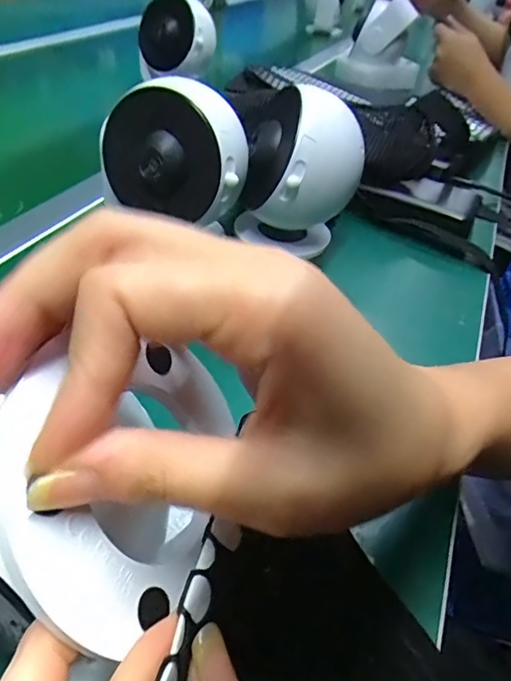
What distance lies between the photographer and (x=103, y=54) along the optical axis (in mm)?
732

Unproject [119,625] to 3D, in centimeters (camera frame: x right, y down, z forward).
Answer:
(-3.0, 6.3, 11.1)

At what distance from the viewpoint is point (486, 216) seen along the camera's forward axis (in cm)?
53.0

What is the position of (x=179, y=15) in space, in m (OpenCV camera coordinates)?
(-0.100, -0.430, 0.668)

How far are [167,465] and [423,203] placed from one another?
17.94 inches

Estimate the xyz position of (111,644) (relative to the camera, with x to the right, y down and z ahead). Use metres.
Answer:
(-0.031, 0.065, 0.108)

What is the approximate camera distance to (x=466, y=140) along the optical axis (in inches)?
22.06

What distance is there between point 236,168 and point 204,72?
439mm

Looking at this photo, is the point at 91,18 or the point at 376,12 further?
the point at 91,18

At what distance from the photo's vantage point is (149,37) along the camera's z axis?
0.700 metres

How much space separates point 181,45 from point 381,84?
35.6 cm

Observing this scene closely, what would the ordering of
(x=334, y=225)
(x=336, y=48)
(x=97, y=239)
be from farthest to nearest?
(x=336, y=48) → (x=334, y=225) → (x=97, y=239)

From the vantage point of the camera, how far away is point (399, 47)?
80.6 centimetres

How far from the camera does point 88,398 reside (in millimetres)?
99

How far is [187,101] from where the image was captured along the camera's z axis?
0.339 meters

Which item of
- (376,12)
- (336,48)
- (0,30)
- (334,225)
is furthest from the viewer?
(0,30)

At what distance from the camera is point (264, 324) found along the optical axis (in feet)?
0.323

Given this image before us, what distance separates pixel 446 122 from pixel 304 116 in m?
0.186

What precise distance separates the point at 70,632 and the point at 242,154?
0.336 metres

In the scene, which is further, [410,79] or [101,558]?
[410,79]

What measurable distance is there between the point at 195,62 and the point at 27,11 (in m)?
0.895

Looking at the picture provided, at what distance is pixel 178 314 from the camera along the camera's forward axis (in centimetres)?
9.9

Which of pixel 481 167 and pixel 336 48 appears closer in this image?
pixel 481 167
